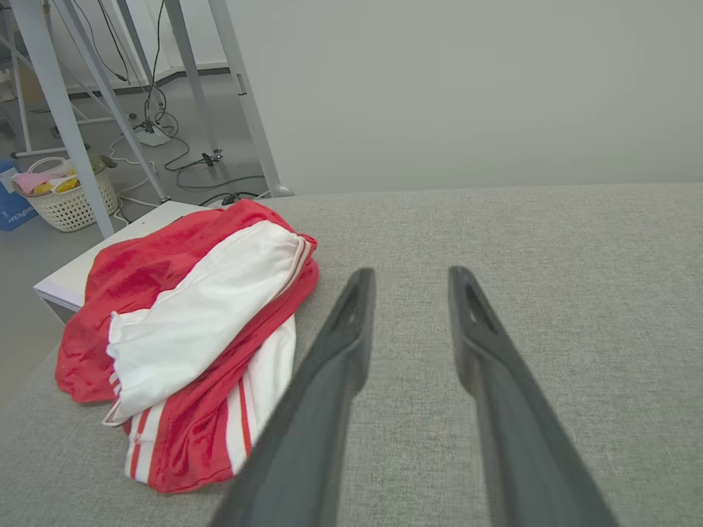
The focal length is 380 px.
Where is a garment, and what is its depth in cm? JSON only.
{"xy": [197, 420], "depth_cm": 21.9}
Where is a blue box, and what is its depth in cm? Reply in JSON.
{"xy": [1, 203], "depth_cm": 120.3}
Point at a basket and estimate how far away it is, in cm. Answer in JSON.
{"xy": [63, 209], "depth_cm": 114.1}
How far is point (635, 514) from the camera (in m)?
0.182
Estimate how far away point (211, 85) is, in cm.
266.4
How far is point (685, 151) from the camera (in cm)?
60.0
